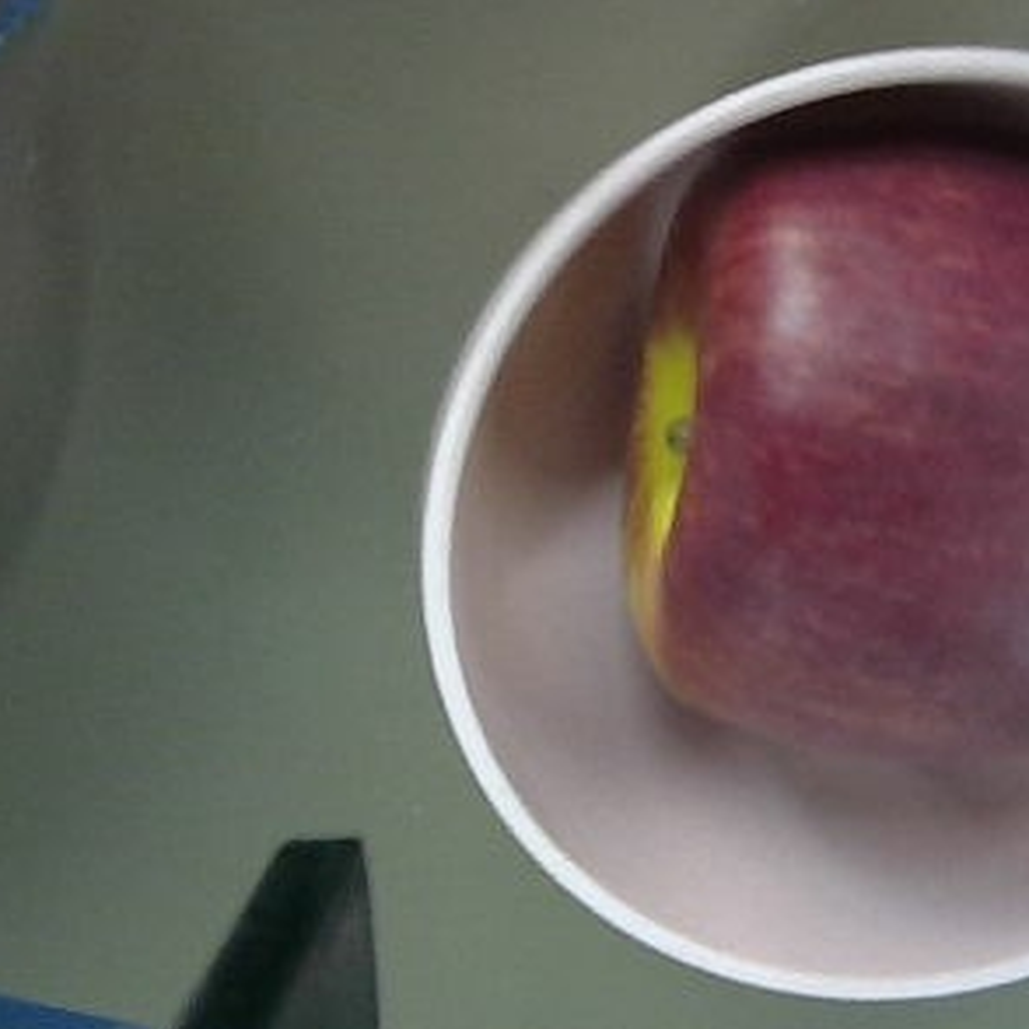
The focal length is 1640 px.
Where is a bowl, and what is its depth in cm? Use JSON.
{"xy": [775, 869], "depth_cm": 22.7}
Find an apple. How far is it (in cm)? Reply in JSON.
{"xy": [957, 407], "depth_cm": 18.4}
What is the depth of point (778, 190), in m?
0.188
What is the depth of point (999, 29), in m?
0.224
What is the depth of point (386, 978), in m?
0.278
